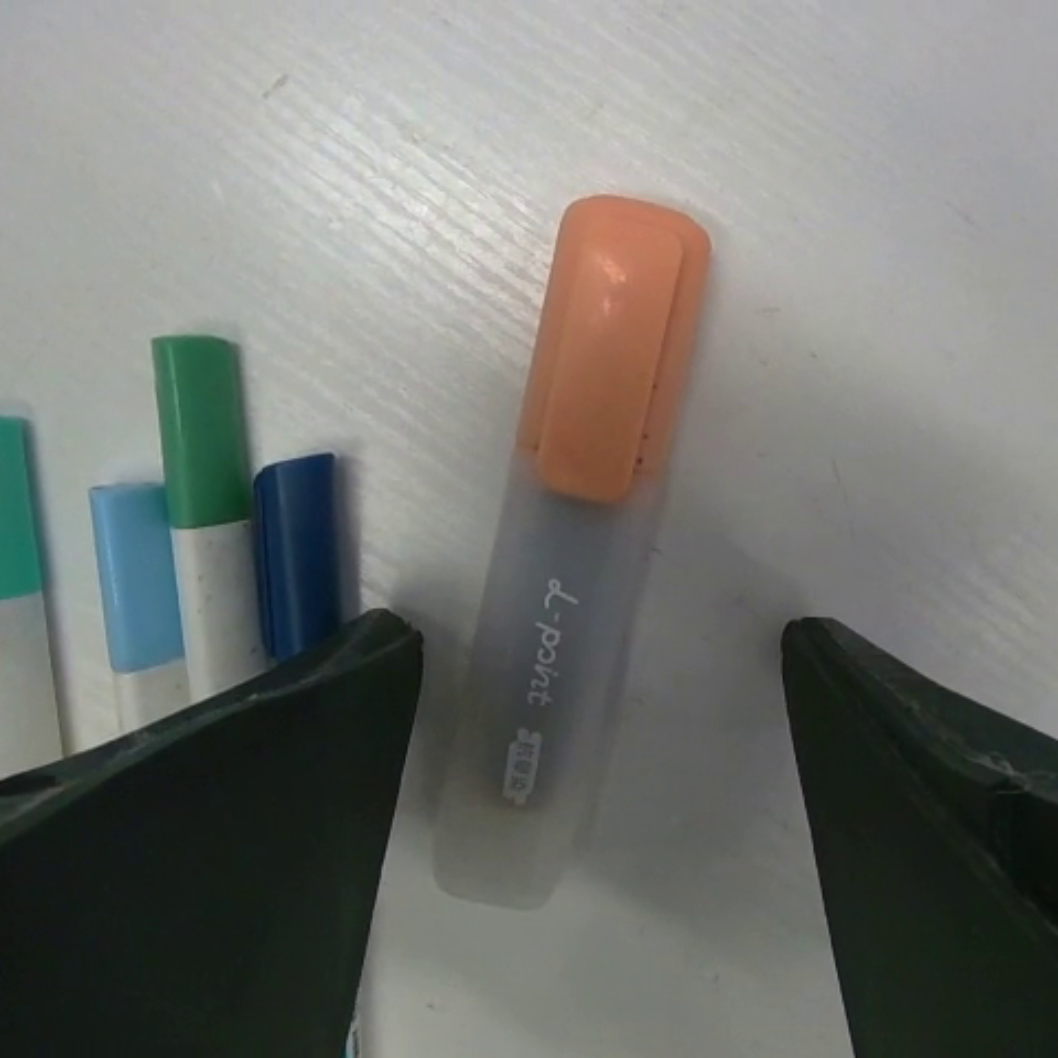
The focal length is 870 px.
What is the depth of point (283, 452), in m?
0.145
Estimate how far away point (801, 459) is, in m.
0.147
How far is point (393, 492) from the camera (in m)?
0.146
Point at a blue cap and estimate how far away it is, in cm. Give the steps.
Location: (298, 549)
Endpoints: (256, 559), (335, 556)
Span in the image = sqrt((335 - 256)^2 + (559 - 556)^2) = 79 px
True span: about 1.3 cm
Depth = focal length * true span / span in the image = 870 * 1.3 / 79 = 14.3 cm
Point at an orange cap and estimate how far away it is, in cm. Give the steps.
Location: (622, 307)
Endpoints: (582, 499), (642, 203)
Span in the image = sqrt((642 - 582)^2 + (499 - 203)^2) = 302 px
True span: about 4.6 cm
Depth = focal length * true span / span in the image = 870 * 4.6 / 302 = 13.3 cm
